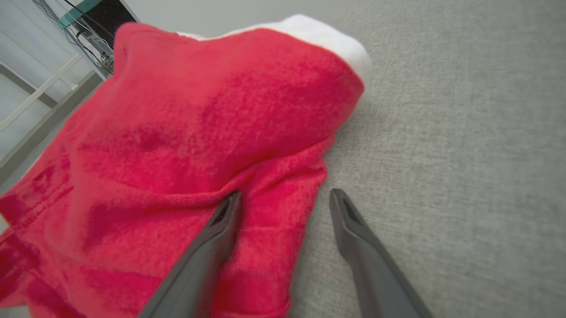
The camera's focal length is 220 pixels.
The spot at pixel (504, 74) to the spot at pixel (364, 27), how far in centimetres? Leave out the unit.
10.5

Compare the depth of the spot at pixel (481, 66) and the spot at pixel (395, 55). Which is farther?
spot at pixel (395, 55)

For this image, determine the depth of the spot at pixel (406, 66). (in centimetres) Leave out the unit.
12.1

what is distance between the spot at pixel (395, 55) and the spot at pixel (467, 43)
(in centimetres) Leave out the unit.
3.6

